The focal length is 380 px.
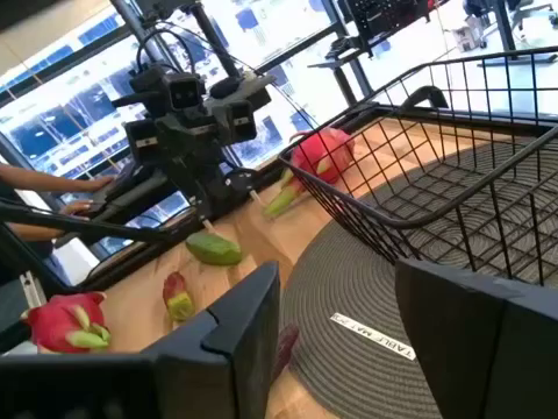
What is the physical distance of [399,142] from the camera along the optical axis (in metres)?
0.617

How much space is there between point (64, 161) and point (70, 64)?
61.4 cm

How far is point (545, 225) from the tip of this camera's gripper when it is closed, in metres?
0.298

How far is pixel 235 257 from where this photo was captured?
0.559 meters

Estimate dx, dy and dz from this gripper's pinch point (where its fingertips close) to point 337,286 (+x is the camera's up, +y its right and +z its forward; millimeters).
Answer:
(-62, 44, 284)

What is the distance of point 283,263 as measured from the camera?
0.490 metres

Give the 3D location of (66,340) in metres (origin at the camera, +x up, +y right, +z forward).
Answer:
(-0.169, -0.273, 0.502)

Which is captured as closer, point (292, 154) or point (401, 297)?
point (401, 297)

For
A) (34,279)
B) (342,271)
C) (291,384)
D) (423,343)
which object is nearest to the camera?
(423,343)

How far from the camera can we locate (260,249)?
1.824 feet

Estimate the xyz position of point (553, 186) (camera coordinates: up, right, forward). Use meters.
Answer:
(0.022, 0.268, 0.346)

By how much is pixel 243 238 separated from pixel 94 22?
2468mm

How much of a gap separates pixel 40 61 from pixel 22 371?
9.705ft

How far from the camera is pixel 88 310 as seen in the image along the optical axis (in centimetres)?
53.7

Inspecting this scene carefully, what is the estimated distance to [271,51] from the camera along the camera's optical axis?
263.1 centimetres

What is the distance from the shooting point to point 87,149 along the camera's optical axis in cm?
258.7

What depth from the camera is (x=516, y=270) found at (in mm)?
290

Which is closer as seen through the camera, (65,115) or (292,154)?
(292,154)

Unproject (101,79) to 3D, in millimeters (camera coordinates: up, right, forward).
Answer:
(841, -1145, 2517)

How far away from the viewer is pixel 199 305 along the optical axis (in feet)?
1.688

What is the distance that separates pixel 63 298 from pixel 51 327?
0.174 feet

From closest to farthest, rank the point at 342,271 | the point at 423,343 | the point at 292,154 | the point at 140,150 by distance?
the point at 423,343 < the point at 342,271 < the point at 140,150 < the point at 292,154

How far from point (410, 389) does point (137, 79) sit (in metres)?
0.565

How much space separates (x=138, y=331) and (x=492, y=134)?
21.35 inches

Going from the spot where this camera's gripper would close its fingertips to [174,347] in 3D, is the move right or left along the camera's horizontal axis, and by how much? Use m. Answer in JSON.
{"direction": "left", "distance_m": 0.034}

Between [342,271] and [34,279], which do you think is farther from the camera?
[34,279]

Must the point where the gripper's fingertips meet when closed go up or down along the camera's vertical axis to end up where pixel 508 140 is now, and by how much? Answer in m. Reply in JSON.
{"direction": "up", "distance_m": 0.105}
